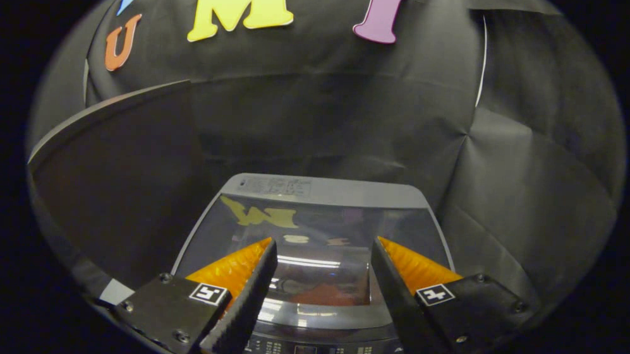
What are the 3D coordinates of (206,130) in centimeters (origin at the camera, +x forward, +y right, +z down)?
(64.6, -39.8, -18.3)

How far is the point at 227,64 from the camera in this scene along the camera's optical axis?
48.8 cm

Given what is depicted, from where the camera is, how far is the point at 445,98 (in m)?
0.471

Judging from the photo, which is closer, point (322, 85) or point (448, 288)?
point (448, 288)

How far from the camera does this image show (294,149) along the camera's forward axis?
70.1 centimetres

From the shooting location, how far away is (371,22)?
0.403m

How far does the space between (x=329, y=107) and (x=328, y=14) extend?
1.141ft

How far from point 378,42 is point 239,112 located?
512 mm

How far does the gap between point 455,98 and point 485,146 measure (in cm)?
18.7

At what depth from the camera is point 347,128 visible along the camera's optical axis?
64.8cm

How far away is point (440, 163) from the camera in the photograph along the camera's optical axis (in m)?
0.571

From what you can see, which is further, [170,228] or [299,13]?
[299,13]

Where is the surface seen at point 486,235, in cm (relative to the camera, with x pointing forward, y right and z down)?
(40.3, 48.8, 20.9)

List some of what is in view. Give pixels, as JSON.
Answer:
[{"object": "washing machine", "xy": [323, 188]}]

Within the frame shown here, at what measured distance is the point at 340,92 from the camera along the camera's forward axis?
56.7 cm

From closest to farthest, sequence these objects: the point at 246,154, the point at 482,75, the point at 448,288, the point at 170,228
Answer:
the point at 448,288 → the point at 170,228 → the point at 482,75 → the point at 246,154

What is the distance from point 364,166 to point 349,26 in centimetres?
55.5

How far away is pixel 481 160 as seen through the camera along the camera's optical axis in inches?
17.22
